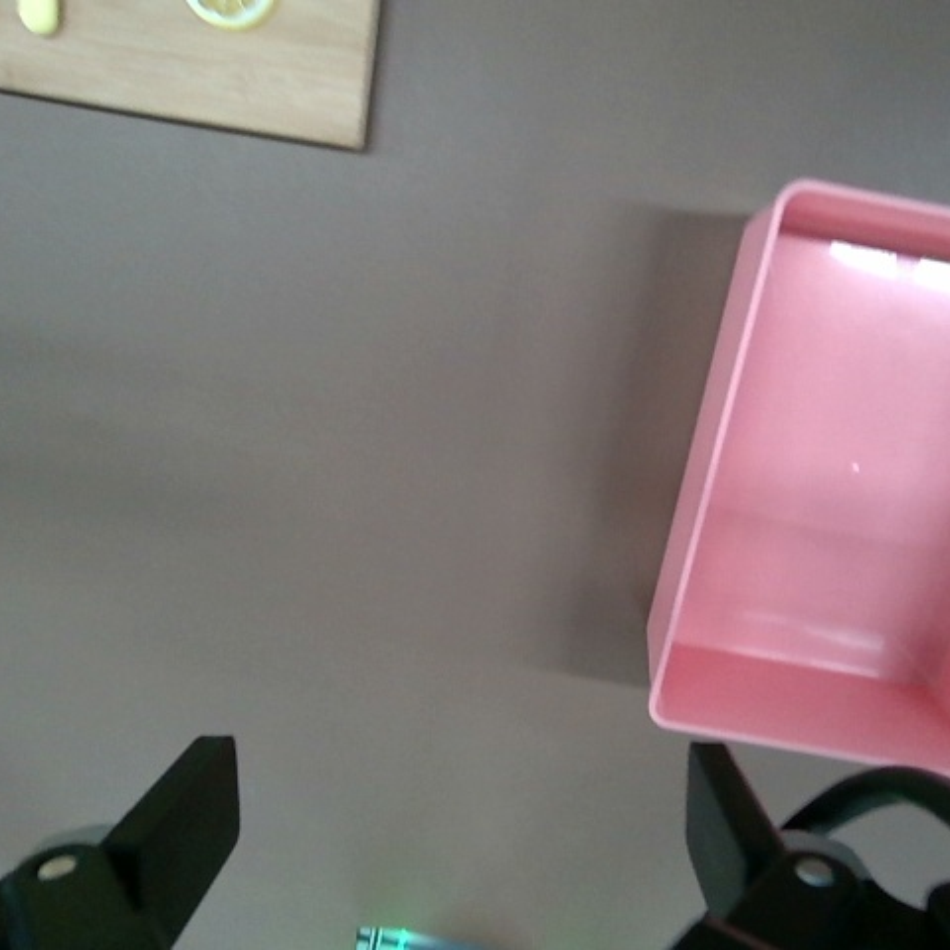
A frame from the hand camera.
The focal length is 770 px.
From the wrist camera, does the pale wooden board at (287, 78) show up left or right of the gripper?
left
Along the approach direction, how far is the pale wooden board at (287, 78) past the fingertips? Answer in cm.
33.0 centimeters
